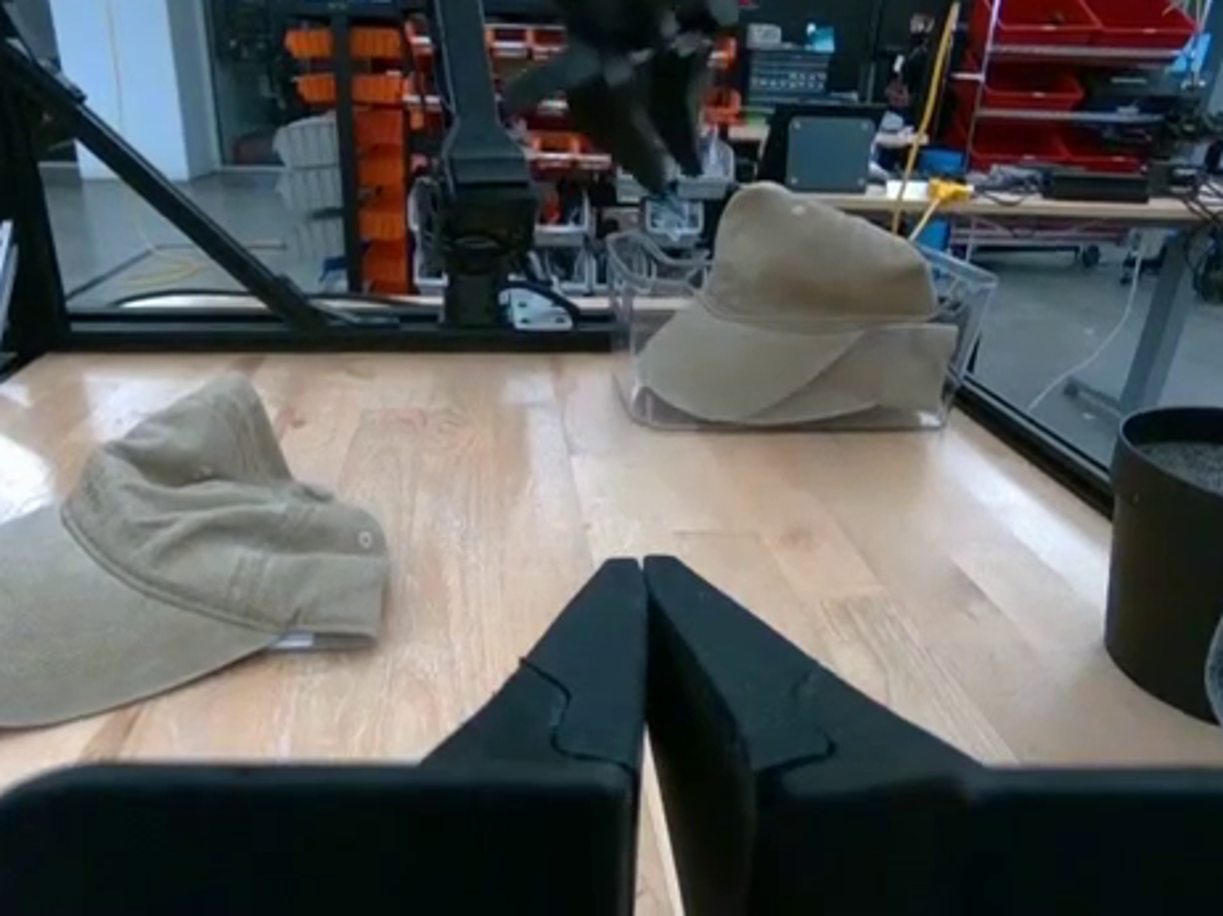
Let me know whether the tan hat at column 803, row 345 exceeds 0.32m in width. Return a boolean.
False
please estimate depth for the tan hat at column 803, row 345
About 56.4cm.
